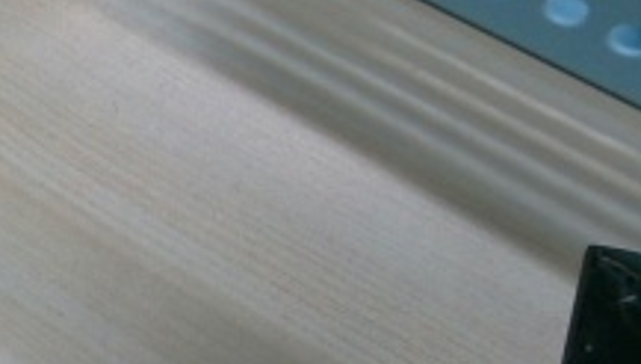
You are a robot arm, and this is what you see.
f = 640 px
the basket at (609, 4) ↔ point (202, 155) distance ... 10 centimeters
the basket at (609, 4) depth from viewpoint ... 15 centimeters
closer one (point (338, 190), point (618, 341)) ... Point (618, 341)
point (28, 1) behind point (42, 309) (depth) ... 3 centimeters
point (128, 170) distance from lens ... 16 centimeters
